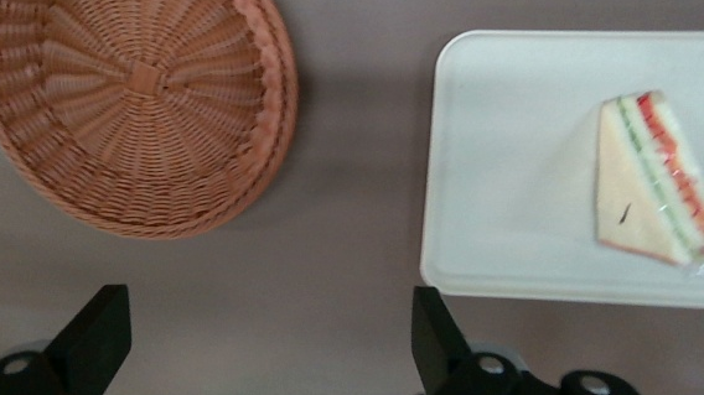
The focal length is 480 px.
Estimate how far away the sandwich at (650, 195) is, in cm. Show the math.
Real size ≈ 14.2 cm
Opposite edges: (650, 92), (650, 256)
Size in the image = 256 − 92 = 164 px
Depth = focal length × real size / size in the image = 480 × 14.2 / 164 = 41.6 cm
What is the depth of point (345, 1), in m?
0.426
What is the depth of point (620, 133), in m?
0.410
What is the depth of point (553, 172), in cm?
45.2
